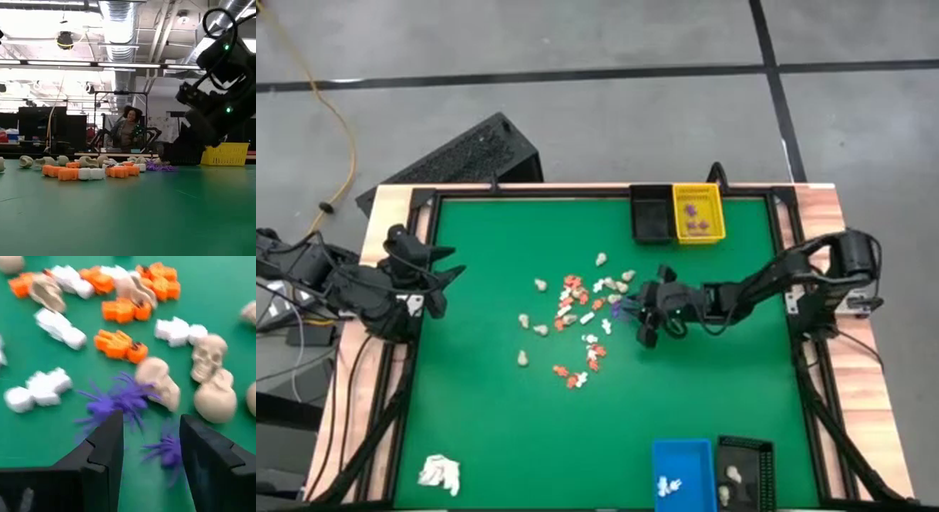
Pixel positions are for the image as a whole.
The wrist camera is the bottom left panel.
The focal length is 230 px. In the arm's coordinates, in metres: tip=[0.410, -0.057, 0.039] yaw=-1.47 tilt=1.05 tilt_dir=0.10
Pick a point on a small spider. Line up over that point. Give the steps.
Small spider: pixel (166, 449)
Where the gripper would land: (150, 445)
Offset right in the picture ~ 0.008 m
Offset up in the picture ~ -0.003 m
Picture right, in the arm's axes = (cos(yaw), sin(yaw)) = (cos(-1.47), sin(-1.47)) = (0.101, -0.995)
Picture up, in the arm's axes = (-sin(yaw), cos(yaw)) = (0.995, 0.101)
Move = offset right * picture right + offset up * picture up = 0.008 * (0.101, -0.995) + (-0.003) * (0.995, 0.101) = (-0.002, -0.008) m
New position = tip + move = (0.410, -0.057) + (-0.002, -0.008) = (0.408, -0.065) m
Length of the move = sqrt((-0.002)**2 + (-0.008)**2) = 0.008 m
Lined up to begin with (within 0.02 m)? 0.008 < 0.02, so yes
